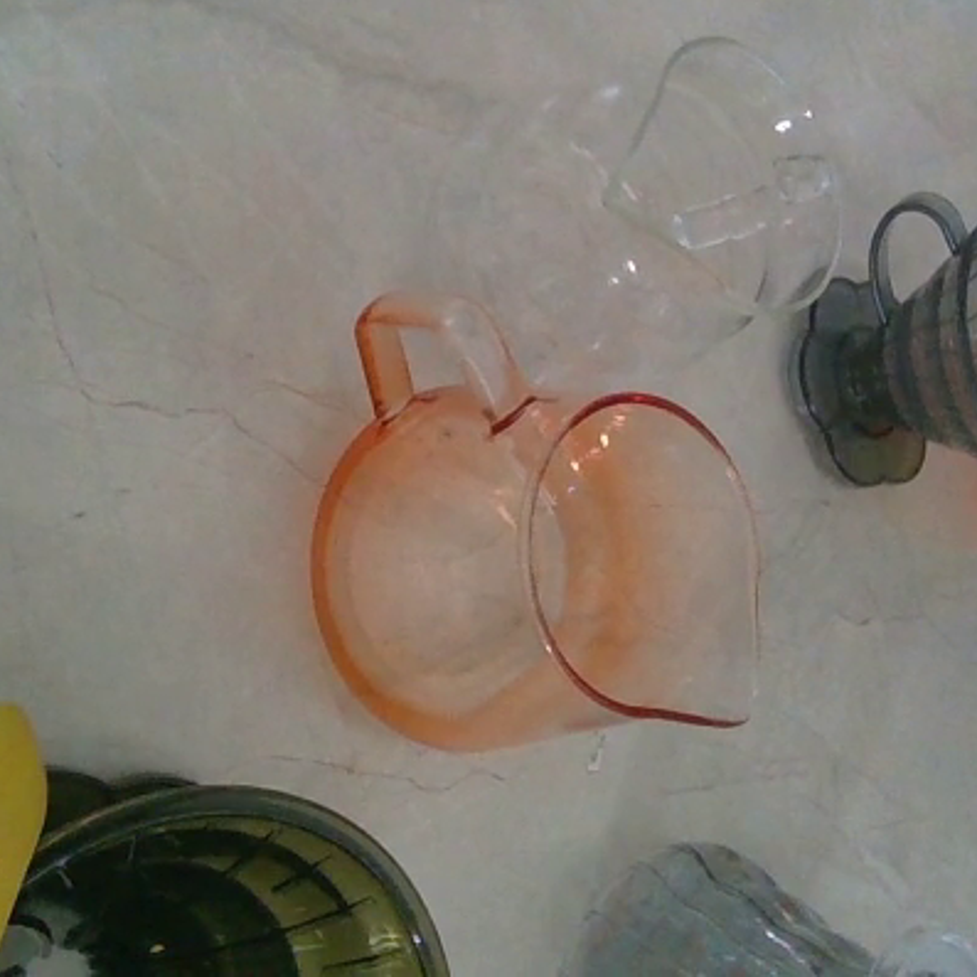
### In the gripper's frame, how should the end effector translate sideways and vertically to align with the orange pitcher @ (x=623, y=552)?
3.5 centimetres right, 11.3 centimetres down

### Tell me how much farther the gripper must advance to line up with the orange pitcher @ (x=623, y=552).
19.1 centimetres

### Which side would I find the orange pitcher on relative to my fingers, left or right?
right

